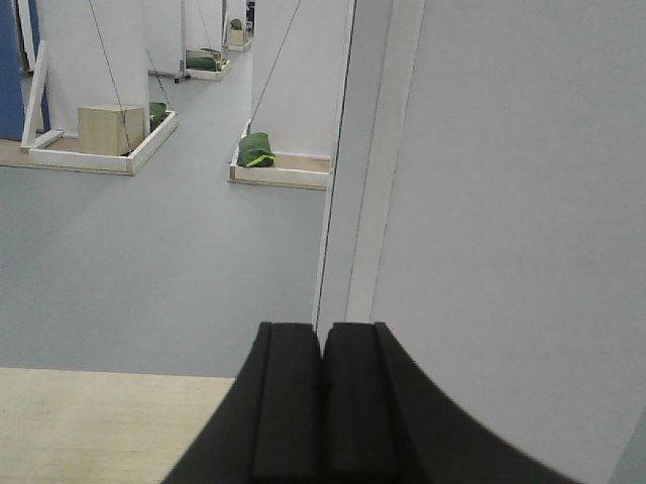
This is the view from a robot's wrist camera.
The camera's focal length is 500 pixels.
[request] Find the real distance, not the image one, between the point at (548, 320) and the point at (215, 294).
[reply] 1.281 meters
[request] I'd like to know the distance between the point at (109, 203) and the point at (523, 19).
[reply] 2.167 meters
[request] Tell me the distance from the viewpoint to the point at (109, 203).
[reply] 2.291 meters
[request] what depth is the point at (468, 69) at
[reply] 0.475 meters
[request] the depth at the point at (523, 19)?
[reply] 0.460 meters
